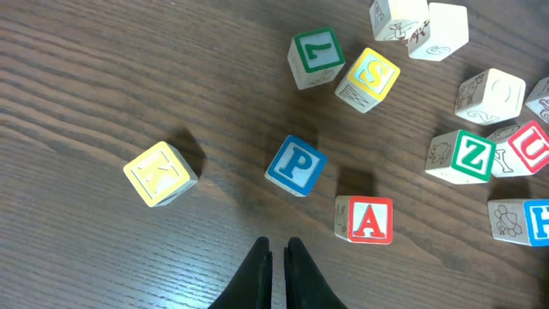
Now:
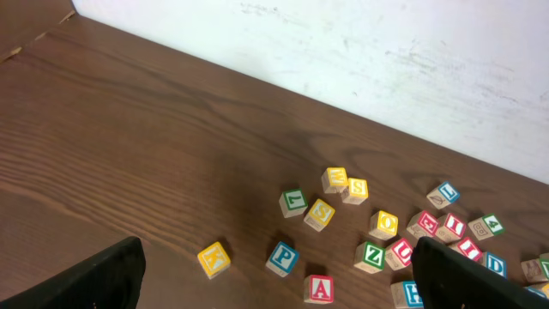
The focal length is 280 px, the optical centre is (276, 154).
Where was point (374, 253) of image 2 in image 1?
[474, 151]
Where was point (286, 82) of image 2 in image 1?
out of view
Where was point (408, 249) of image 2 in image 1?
[541, 142]
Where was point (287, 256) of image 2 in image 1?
[304, 163]
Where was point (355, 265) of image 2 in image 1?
[429, 171]
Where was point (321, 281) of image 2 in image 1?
[370, 207]
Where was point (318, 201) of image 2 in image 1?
[367, 52]
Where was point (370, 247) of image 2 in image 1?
[466, 140]
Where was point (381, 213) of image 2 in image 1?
[492, 73]
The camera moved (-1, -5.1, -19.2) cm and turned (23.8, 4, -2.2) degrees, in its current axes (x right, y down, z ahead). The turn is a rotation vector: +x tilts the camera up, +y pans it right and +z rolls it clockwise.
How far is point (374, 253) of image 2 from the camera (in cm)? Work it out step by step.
Same point in image 1: (474, 151)
Lens distortion: small
With the camera's turn undone = (474, 151) rotated by (-23.8, -4, 2.2) degrees = (460, 279)
Parallax in x = 460 − 374 = 86 px
Pixels from centre = 460 − 276 = 184 px
Depth = (focal length × move right − pixels from centre × move ahead) ÷ parallax = (280 × (-1) − 184 × (-19.2)) ÷ 86 = (-280 − (-3532.8)) ÷ 86 = 3252.8 ÷ 86 = 37.8 cm
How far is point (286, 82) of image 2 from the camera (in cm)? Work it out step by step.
Same point in image 1: out of view, so can't triangulate
Depth ≈ 54.4 cm
